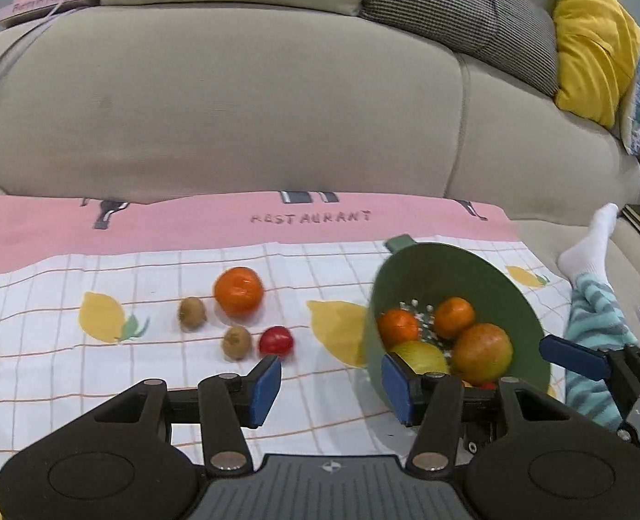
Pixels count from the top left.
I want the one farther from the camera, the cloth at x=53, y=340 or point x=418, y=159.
point x=418, y=159

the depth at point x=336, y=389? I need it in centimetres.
approx. 29.0 cm

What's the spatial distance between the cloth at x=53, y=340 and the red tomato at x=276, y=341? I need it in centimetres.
approx. 22.6 cm

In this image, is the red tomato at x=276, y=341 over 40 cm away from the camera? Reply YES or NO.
NO

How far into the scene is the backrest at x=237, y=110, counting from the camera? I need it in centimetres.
approx. 43.1 cm

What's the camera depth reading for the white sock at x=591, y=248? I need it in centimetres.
approx. 50.5 cm

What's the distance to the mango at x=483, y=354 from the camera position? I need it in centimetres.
approx. 29.3 cm

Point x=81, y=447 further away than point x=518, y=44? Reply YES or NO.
NO

